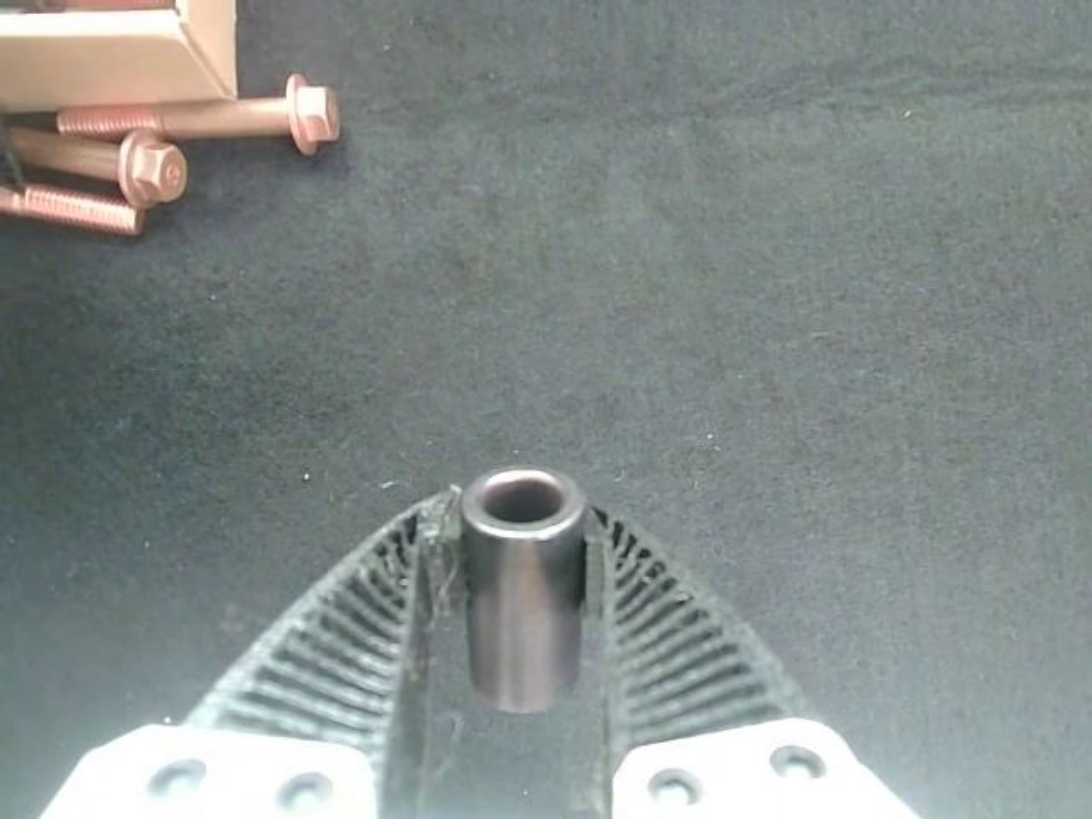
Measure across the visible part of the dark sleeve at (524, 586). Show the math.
Real span ≈ 4.1 cm
Opposite edges: (524, 470), (524, 712)
Apparent span = 712 − 470 = 242 px
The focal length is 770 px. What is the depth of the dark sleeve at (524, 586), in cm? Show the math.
Distance = focal length × real span ÷ apparent span = 770 × 4.1 ÷ 242 = 13.0 cm
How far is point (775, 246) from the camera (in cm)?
23.8
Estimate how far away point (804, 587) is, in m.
0.23
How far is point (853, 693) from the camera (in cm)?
22.4
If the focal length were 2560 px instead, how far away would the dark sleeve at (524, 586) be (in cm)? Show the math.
Distance = focal length × real span ÷ apparent span = 2560 × 4.1 ÷ 242 = 43.4 cm
